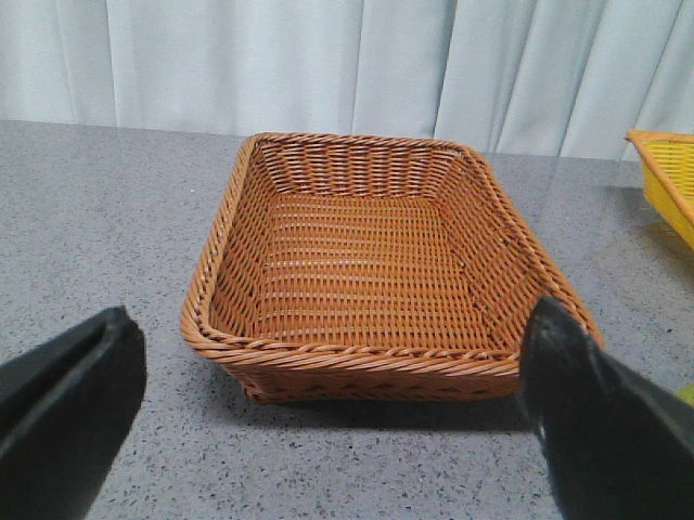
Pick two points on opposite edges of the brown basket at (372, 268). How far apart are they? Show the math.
True size ~ 24.0 cm
Edge pixels: (197, 267), (555, 267)
Apparent size = 555 - 197 = 358 px
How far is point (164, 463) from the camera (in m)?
0.287
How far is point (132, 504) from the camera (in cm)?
26.6
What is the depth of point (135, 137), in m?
0.692
